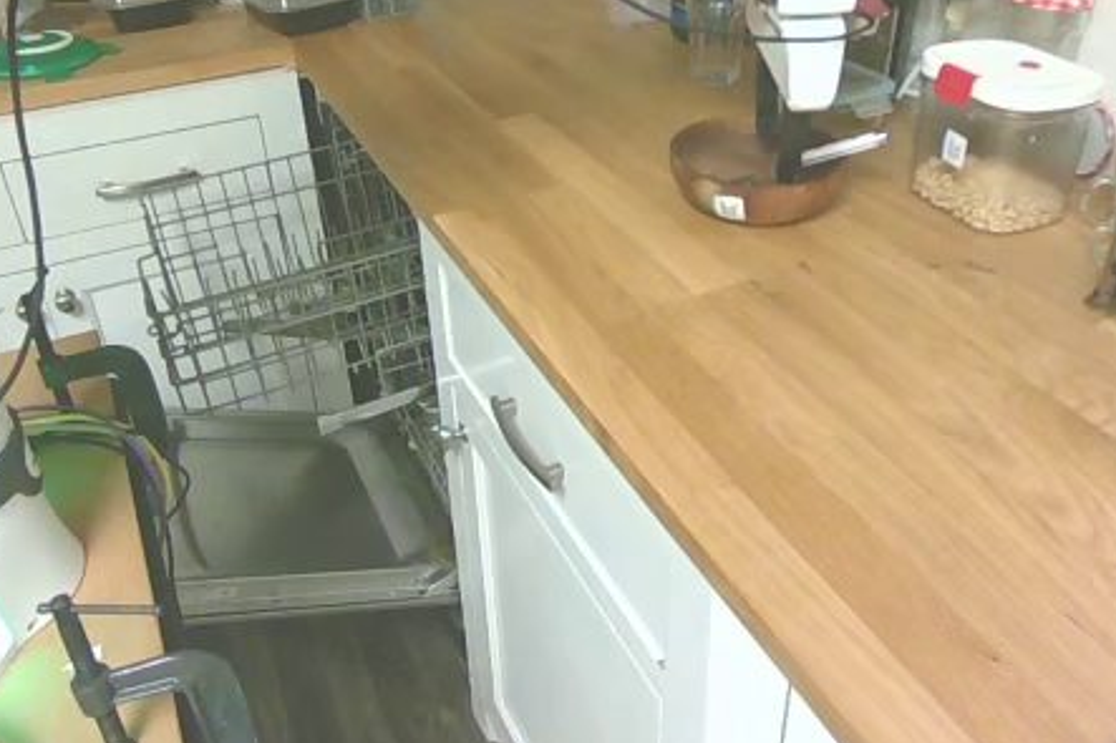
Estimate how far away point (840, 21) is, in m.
0.78
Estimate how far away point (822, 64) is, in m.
0.79
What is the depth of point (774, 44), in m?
0.85
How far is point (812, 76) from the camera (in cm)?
79.1
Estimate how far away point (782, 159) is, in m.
0.89
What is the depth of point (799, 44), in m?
0.78
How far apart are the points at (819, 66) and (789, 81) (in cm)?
2.6
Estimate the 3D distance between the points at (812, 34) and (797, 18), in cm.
1.8
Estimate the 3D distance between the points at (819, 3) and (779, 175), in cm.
18.2
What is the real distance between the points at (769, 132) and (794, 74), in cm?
18.7
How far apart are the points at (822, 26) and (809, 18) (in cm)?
1.2
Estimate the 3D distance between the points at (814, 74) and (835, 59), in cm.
2.0
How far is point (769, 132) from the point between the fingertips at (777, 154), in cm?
4.0
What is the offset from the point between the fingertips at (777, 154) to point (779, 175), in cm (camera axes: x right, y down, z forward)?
-0.5, 2.2, -4.3
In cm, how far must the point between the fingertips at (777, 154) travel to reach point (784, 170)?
5.0
